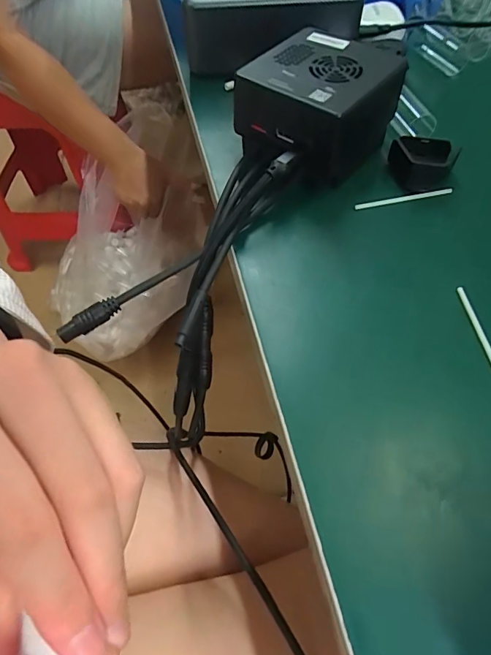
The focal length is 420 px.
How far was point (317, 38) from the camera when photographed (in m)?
0.259

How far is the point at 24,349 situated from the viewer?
5.16 inches

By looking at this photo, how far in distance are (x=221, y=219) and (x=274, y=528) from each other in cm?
25.5

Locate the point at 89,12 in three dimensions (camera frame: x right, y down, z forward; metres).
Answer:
(-0.271, -0.547, 0.728)

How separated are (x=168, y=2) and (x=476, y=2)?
279 mm

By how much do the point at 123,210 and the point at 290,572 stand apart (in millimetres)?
894

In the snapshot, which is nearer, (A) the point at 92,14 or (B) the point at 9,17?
(B) the point at 9,17

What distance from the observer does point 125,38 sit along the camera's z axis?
742 mm

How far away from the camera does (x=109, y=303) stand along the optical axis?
21.8 cm

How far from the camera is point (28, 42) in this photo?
0.574 m

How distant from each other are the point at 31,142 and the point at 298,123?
4.021 ft

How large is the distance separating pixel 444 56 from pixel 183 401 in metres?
0.346

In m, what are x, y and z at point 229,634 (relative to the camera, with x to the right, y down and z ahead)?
(-0.010, 0.190, 0.259)

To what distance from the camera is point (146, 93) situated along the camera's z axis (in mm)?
1467

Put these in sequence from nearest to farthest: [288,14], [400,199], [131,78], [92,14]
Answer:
1. [400,199]
2. [288,14]
3. [92,14]
4. [131,78]

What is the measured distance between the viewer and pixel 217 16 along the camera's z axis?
0.309 m

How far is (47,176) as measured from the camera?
129.0cm

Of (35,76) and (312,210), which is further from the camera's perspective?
(35,76)

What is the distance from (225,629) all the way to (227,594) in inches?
0.96

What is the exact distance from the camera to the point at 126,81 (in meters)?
0.812

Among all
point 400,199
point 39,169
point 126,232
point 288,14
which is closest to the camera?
point 400,199

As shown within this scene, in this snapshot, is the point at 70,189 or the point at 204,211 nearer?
the point at 204,211

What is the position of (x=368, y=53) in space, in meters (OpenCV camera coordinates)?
(0.073, -0.162, 0.248)
